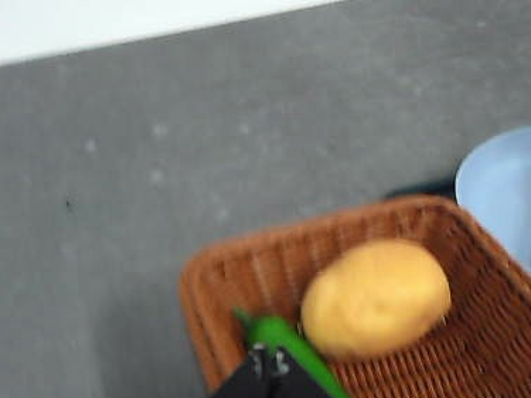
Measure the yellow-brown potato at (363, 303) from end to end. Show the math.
Real span: about 8.9 cm
Opposite edges: (305, 333), (440, 266)
Apparent span = sqrt((440 - 305)^2 + (333 - 266)^2) = 151 px
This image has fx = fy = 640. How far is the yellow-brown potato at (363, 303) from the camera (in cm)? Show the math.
Distance = focal length * real span / apparent span = 640 * 8.9 / 151 = 37.7 cm
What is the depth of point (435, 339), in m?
0.406
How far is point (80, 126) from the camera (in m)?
0.622
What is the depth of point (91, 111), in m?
0.644
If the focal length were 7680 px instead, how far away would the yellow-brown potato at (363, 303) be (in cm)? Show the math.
Distance = focal length * real span / apparent span = 7680 * 8.9 / 151 = 452.7 cm
